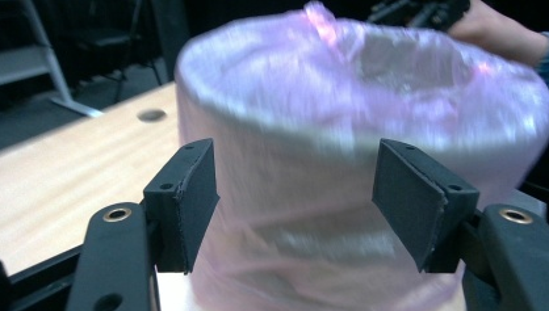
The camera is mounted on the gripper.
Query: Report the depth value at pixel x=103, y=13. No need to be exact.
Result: 202 centimetres
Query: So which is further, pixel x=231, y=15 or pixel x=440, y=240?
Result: Pixel x=231, y=15
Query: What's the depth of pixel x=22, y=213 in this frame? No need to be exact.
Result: 32 centimetres
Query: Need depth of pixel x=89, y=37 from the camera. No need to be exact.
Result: 173 centimetres
